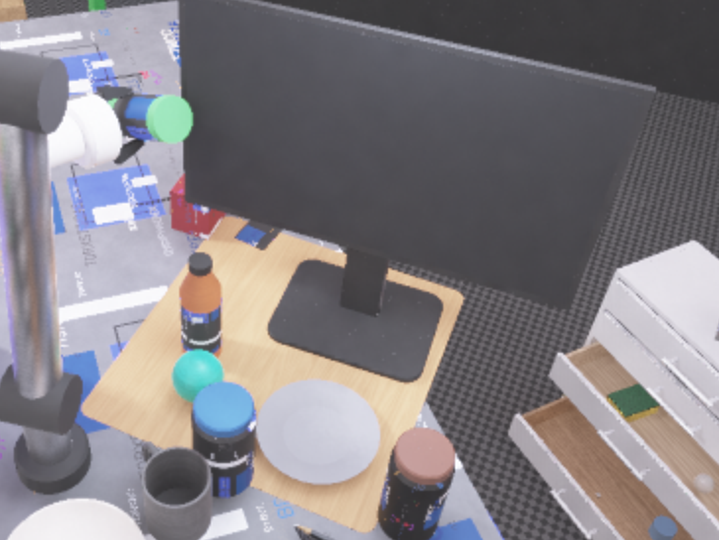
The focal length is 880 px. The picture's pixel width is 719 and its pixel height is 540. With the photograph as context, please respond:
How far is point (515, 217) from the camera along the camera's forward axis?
1051 mm

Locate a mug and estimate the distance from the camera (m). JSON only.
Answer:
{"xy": [176, 485], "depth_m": 1.028}

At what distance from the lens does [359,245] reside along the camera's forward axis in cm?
115.2

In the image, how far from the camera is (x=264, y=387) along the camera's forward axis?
115.2 centimetres

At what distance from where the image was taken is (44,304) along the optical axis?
0.85 m

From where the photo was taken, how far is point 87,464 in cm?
102.3

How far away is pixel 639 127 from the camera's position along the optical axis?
93.1cm

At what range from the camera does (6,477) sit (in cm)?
101.5

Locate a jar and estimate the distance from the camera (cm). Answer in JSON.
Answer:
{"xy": [225, 436], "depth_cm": 94.5}

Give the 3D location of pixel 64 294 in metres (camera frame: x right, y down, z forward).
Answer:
(-0.421, 0.036, 1.225)

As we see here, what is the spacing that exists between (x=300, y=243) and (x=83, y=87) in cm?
56.8

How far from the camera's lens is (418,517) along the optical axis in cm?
97.3

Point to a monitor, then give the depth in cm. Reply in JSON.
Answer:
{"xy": [396, 166], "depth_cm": 105.0}

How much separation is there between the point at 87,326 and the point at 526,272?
587 mm

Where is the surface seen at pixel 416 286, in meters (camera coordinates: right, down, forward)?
(0.082, 0.024, 1.314)
